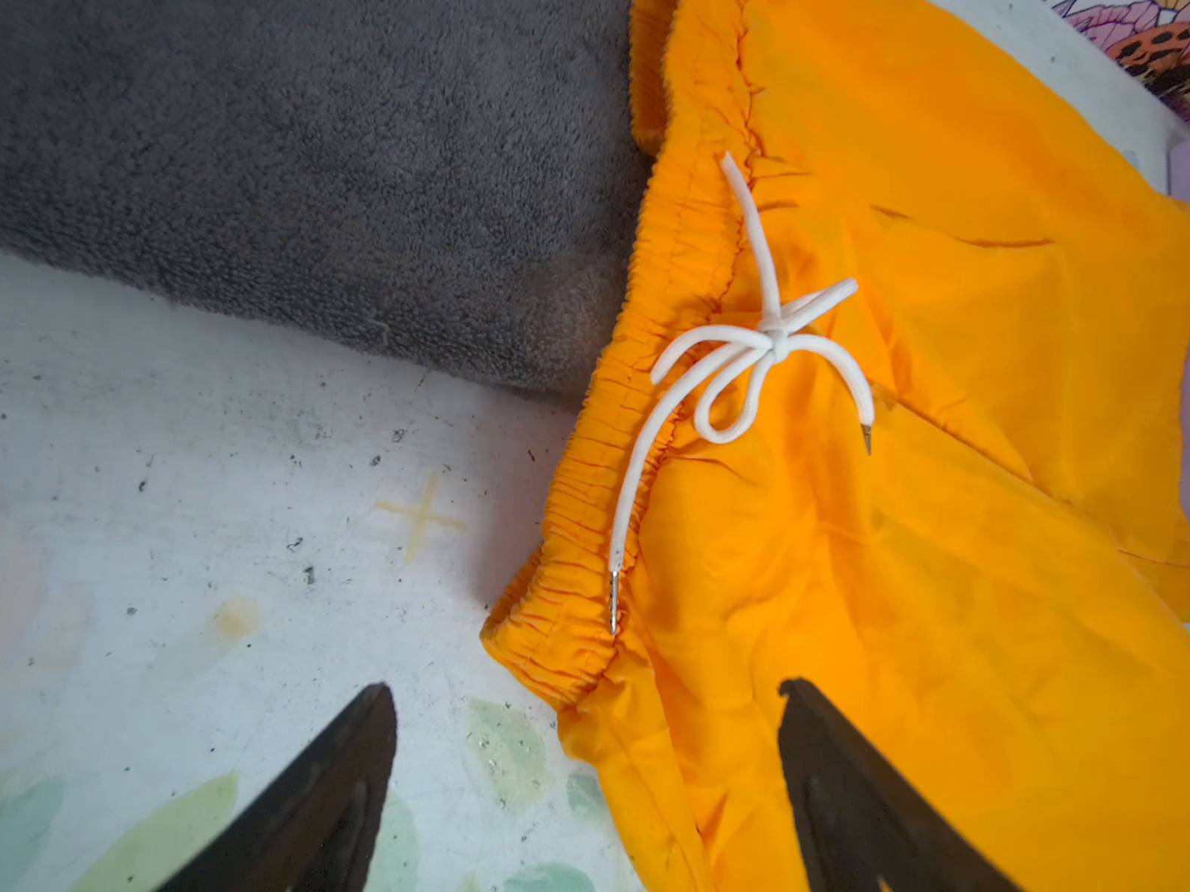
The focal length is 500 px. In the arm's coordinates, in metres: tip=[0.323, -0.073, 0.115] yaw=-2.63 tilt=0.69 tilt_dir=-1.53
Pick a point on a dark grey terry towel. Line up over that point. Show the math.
Dark grey terry towel: pixel (364, 172)
Spot straight below the gripper: (508, 632)
Gap right in the picture ≈ -0.050 m
Gap up in the picture ≈ 0.138 m
Picture right, in the arm's axes = (cos(yaw), sin(yaw)) = (cos(-2.63), sin(-2.63)) = (-0.872, -0.490)
Picture up, in the arm's axes = (-sin(yaw), cos(yaw)) = (0.490, -0.872)
Move = gap right · picture right + gap up · picture up = -0.050 · (-0.872, -0.490) + 0.138 · (0.490, -0.872) = (0.111, -0.096) m
Target = tip + move = (0.323, -0.073) + (0.111, -0.096) = (0.434, -0.169) m
Length of the move = √(0.111² + (-0.096)²) = 0.147 m
Already lined up (within 0.02 m)? 0.147 ≥ 0.02, so no
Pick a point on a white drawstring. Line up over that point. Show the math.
White drawstring: pixel (760, 348)
Spot straight below the gripper: (508, 632)
Gap right in the picture ≈ 0.078 m
Gap up in the picture ≈ 0.088 m
Picture right, in the arm's axes = (cos(yaw), sin(yaw)) = (cos(-2.63), sin(-2.63)) = (-0.872, -0.490)
Picture up, in the arm's axes = (-sin(yaw), cos(yaw)) = (0.490, -0.872)
Move = gap right · picture right + gap up · picture up = 0.078 · (-0.872, -0.490) + 0.088 · (0.490, -0.872) = (-0.025, -0.115) m
Target = tip + move = (0.323, -0.073) + (-0.025, -0.115) = (0.298, -0.188) m
Length of the move = √((-0.025)² + (-0.115)²) = 0.118 m
Already lined up (within 0.02 m)? 0.118 ≥ 0.02, so no
